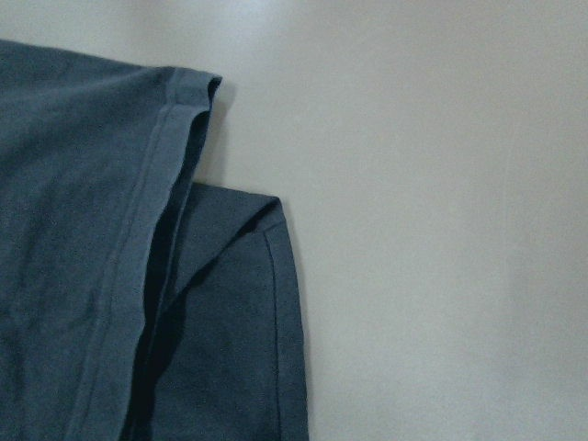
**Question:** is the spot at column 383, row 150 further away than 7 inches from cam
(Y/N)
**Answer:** Y.

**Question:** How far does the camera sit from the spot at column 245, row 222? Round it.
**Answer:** 8 inches.

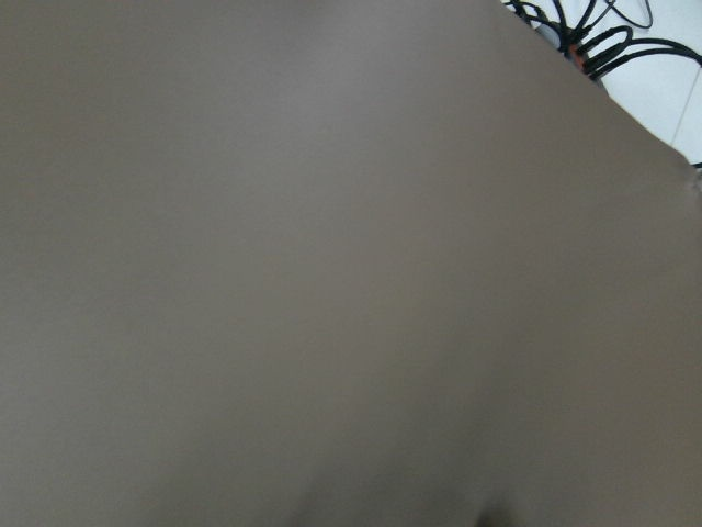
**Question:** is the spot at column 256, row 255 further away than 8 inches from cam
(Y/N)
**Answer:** Y.

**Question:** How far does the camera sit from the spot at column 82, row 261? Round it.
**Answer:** 10 inches.

